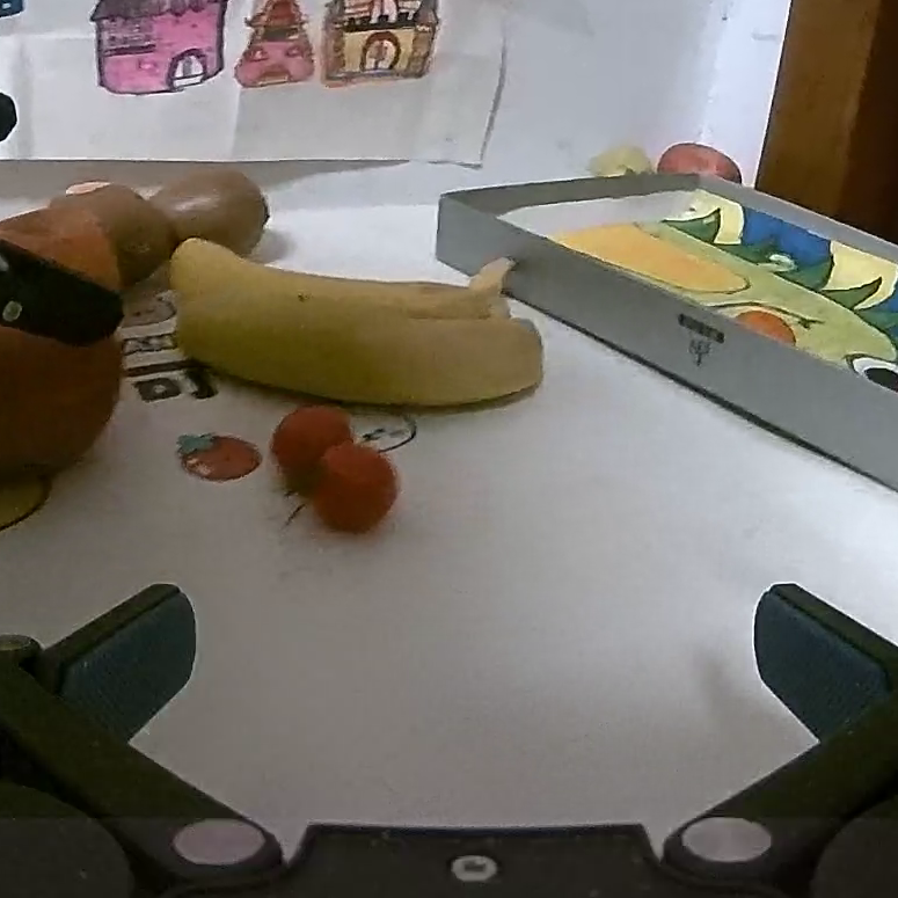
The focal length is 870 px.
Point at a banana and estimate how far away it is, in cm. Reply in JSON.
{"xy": [204, 268], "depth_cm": 35.9}
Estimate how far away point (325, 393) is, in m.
0.31
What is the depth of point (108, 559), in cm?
22.1
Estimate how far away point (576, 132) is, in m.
0.64
